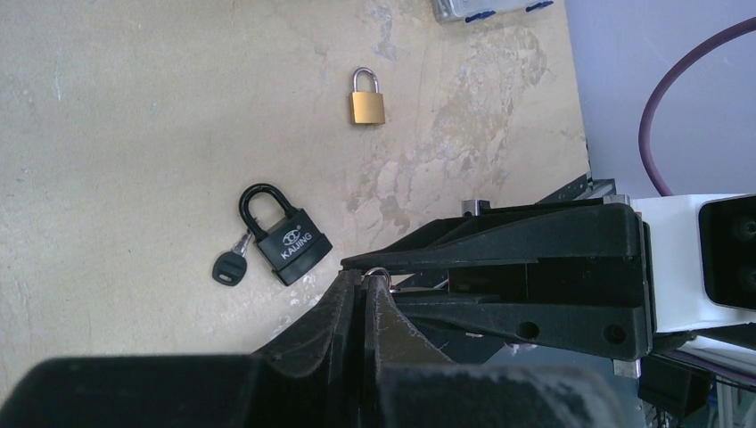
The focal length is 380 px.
Can I get the width of the black padlock located at column 292, row 245, in inches? Number only.
2.0
Quick one: depth of the black padlock located at column 292, row 245, in inches? Number only.
13.2
Which is the more distant of the brass padlock located at column 365, row 102 and the key?
brass padlock
